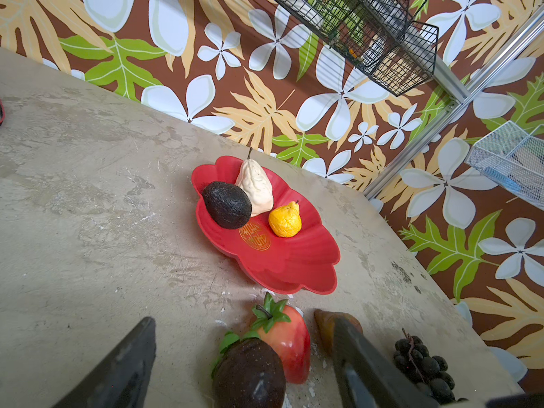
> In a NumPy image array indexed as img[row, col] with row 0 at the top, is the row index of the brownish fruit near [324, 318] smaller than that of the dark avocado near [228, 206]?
No.
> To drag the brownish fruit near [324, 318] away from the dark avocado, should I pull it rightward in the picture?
Yes.
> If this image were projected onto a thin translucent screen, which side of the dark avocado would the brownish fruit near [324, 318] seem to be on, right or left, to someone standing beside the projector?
Right.
